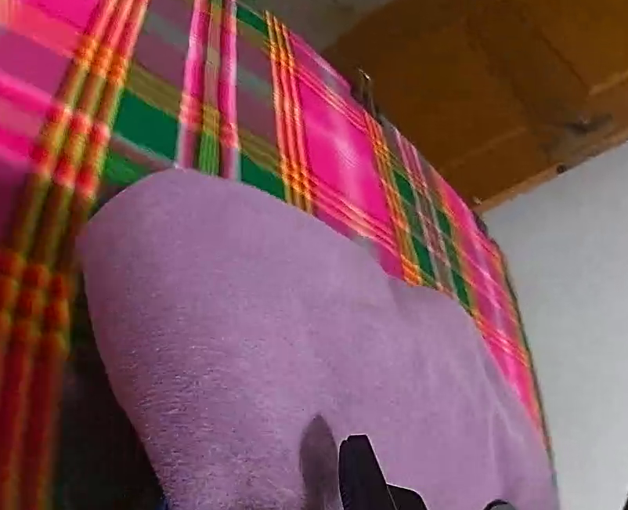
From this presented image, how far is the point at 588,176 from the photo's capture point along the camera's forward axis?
117.7cm

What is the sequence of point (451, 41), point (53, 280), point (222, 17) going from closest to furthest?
point (53, 280) → point (222, 17) → point (451, 41)

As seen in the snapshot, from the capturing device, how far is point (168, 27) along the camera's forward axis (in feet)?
0.926

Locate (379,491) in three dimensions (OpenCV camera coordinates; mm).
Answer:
(15, 50, 95)

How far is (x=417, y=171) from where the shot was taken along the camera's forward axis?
1.726 feet

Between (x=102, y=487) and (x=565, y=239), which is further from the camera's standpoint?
(x=565, y=239)

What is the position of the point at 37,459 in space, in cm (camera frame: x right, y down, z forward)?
(-8.4, 6.0, 11.9)

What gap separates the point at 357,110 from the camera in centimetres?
46.7

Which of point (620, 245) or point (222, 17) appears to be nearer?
point (222, 17)

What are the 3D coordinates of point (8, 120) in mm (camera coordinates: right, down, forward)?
(-121, -59, 162)

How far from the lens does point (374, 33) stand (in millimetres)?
1675

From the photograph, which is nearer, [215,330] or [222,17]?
[215,330]

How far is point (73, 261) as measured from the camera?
0.529ft

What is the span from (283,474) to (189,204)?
0.286 ft

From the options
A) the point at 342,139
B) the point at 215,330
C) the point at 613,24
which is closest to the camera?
the point at 215,330

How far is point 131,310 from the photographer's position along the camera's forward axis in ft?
0.419

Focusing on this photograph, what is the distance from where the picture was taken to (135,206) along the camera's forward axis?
0.481 ft

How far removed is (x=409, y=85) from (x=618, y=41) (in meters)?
0.663

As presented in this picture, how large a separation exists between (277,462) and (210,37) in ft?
0.974

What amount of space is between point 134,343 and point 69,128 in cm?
11.7

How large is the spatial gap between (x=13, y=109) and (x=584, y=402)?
119.5 cm

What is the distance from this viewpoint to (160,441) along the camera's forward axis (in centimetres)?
10.7

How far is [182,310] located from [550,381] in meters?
1.161
